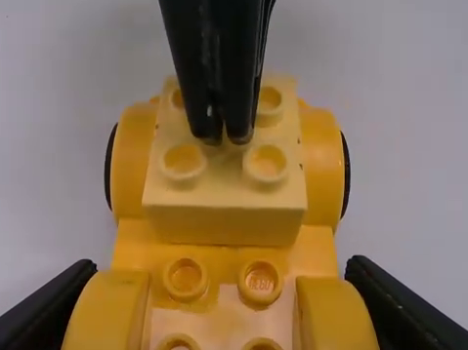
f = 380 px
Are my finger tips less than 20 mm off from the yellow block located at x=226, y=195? no
